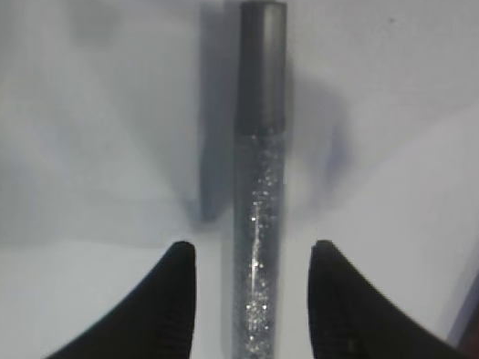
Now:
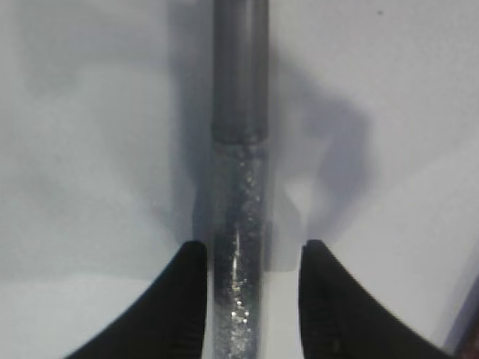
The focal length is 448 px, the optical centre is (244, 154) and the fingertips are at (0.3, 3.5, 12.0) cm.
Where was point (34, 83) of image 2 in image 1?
[78, 82]
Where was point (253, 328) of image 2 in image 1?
[268, 305]
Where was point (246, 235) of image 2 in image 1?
[263, 219]
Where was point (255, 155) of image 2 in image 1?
[273, 145]
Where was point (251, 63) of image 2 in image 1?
[271, 65]
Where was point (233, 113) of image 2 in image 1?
[253, 110]
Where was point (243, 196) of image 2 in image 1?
[261, 182]
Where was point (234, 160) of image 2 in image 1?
[253, 150]
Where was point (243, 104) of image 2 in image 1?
[262, 102]
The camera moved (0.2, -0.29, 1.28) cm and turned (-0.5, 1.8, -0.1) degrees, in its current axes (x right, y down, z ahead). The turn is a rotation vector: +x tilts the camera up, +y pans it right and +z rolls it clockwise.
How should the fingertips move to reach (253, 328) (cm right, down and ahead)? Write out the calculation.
Same point in image 1: (268, 305)
Lens distortion: small
With the camera's turn undone = (268, 305) rotated by (0.5, -1.8, 0.1) degrees = (254, 301)
Disparity in y = 301 - 328 = -27 px
Pixels from centre = 301 - 154 = 147 px
Depth = (focal length * move down - pixels from centre * move ahead) / disparity = (448 * (-0.29) - 147 * 1.28) / (-27) = (-129.92 - 188.16) / (-27) = -318.08 / (-27) = 11.8 cm
Right of the camera = (x - centre x) * depth / focal length = (253 - 244) * 11.8 / 448 = 0.2 cm
Down from the camera = (y - centre y) * depth / focal length = (328 - 154) * 11.8 / 448 = 4.6 cm
From the fingertips = (right, down, depth) - fingertips = (0.2, 4.6, 11.8) - (0.3, 3.5, 12.0) = (-0.1, 1.1, -0.2) cm
Between the fingers? yes
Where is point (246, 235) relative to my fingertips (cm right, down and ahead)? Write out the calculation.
Same point in image 1: (263, 219)
Lens distortion: small
With the camera's turn undone = (263, 219) rotated by (0.5, -1.8, 0.1) degrees = (249, 215)
Disparity in y = 215 - 235 = -20 px
Pixels from centre = 215 - 154 = 61 px
Depth = (focal length * move down - pixels from centre * move ahead) / disparity = (448 * (-0.29) - 61 * 1.28) / (-20) = (-129.92 - 78.08) / (-20) = -208 / (-20) = 10.4 cm
Right of the camera = (x - centre x) * depth / focal length = (246 - 244) * 10.4 / 448 = 0.0 cm
Down from the camera = (y - centre y) * depth / focal length = (235 - 154) * 10.4 / 448 = 1.9 cm
From the fingertips = (right, down, depth) - fingertips = (0.0, 1.9, 10.4) - (0.3, 3.5, 12.0) = (-0.3, -1.6, -1.6) cm
Between the fingers? no
